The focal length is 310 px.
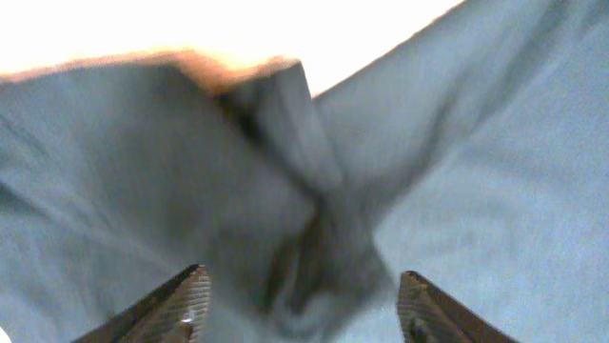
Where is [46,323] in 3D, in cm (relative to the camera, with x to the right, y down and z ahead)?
(-19.1, 11.1, 22.6)

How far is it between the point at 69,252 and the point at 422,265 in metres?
0.24

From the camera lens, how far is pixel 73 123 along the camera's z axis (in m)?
0.17

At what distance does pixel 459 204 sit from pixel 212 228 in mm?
163

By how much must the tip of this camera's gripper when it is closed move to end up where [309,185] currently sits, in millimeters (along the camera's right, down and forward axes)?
(4, -26, 98)

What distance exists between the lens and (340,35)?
0.530 ft

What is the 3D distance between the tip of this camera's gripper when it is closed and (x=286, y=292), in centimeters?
13.9

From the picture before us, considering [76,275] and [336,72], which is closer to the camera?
[336,72]

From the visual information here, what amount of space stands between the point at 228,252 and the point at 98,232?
0.278ft

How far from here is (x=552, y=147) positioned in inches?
7.57

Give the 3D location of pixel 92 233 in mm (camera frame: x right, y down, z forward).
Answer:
(-138, 40, 199)

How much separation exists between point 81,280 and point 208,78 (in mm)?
170

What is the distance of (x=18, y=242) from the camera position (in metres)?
0.20

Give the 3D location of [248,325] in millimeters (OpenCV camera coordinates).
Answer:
(-43, 117, 236)

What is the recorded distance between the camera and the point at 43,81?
0.16 metres

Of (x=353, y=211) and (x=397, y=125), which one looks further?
(x=353, y=211)

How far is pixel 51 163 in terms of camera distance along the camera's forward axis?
18.0 centimetres

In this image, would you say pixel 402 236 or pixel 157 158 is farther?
pixel 402 236

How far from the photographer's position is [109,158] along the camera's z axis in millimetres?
180

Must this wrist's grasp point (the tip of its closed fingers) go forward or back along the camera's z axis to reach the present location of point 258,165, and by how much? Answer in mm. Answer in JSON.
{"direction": "forward", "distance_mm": 91}

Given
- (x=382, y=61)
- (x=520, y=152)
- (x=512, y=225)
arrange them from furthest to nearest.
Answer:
(x=512, y=225)
(x=520, y=152)
(x=382, y=61)

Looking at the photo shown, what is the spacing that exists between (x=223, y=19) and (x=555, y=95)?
19.3 centimetres

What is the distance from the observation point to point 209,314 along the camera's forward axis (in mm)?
231

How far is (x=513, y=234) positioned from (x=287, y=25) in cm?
20.5

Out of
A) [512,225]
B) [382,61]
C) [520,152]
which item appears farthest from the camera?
[512,225]

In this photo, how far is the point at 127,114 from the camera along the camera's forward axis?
171 millimetres

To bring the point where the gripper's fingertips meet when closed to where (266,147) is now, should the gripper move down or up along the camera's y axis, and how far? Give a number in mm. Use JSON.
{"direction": "up", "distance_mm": 48}
